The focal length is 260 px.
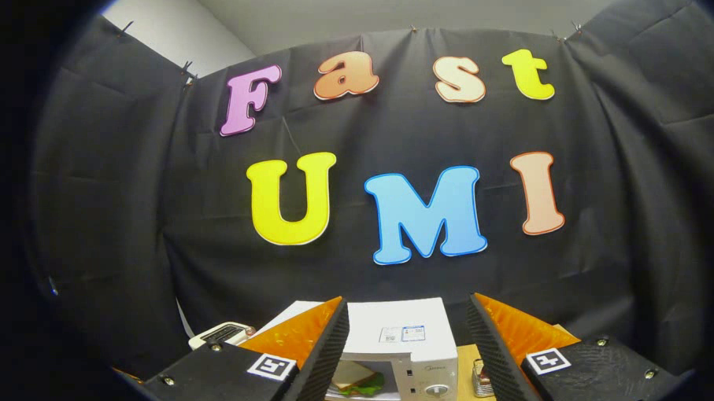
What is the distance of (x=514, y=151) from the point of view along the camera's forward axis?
68.4 cm

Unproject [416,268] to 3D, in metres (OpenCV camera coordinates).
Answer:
(0.169, 0.228, 0.698)

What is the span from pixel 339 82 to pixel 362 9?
4.643 feet

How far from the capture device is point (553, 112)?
0.661 metres

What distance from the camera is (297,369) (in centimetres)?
7.4

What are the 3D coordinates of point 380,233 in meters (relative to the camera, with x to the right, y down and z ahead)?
(0.067, 0.108, 0.727)

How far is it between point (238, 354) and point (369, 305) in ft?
1.882

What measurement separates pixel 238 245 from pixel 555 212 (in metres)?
1.069

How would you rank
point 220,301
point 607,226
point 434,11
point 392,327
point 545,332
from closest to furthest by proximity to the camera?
point 545,332
point 392,327
point 607,226
point 220,301
point 434,11

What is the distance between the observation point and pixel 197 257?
0.794m

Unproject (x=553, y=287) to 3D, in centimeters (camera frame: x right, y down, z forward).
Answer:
(62.4, 33.9, 59.3)

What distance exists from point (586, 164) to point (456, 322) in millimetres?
773

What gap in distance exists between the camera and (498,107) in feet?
2.318

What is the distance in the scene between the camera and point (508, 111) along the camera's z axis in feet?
2.293

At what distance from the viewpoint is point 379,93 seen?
0.773 m

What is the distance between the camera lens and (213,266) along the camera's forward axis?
79.3 centimetres

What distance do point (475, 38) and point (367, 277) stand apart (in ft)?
3.625

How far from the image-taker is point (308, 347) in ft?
0.303

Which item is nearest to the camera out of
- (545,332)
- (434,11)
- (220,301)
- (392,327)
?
(545,332)

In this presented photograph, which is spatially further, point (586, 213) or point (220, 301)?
point (220, 301)

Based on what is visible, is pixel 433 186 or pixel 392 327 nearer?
pixel 392 327

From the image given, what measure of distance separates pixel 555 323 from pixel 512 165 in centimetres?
65.5

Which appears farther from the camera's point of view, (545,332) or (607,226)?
(607,226)
